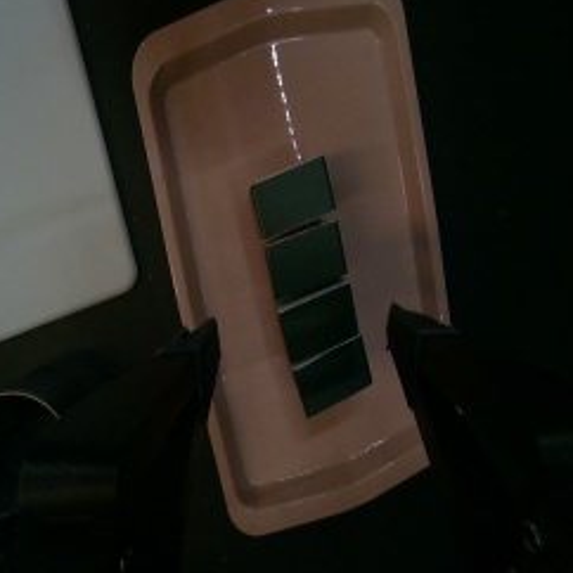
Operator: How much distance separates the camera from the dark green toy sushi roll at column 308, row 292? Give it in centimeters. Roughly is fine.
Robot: Looks like 20 centimeters.
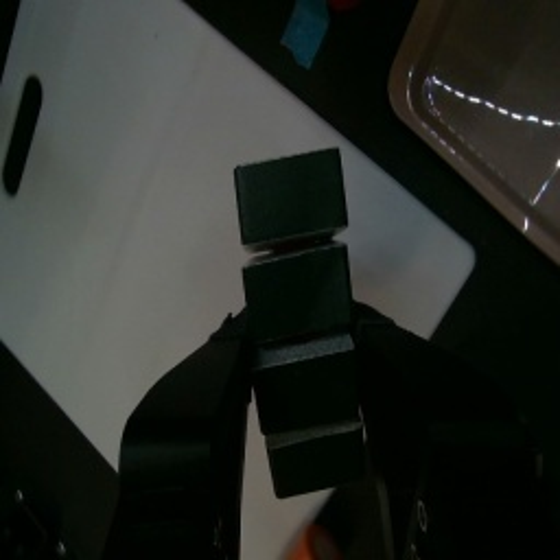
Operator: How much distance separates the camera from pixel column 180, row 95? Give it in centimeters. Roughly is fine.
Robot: Looks like 26 centimeters.
